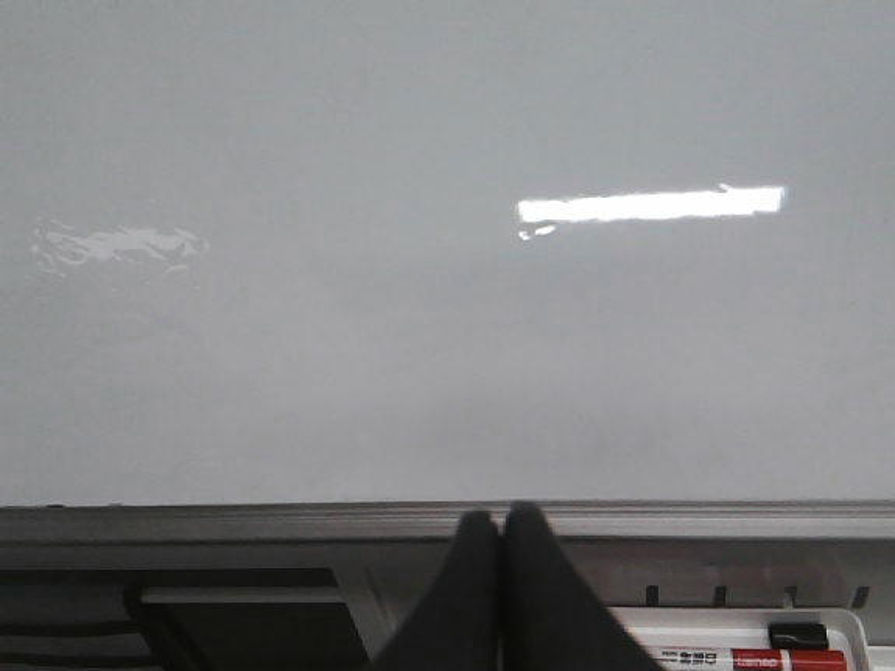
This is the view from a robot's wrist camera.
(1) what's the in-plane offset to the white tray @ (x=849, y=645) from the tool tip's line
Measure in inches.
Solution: right 8.0 in, then down 9.6 in
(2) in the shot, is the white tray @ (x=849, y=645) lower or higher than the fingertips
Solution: lower
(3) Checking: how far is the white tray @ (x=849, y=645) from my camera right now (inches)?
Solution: about 17.6 in
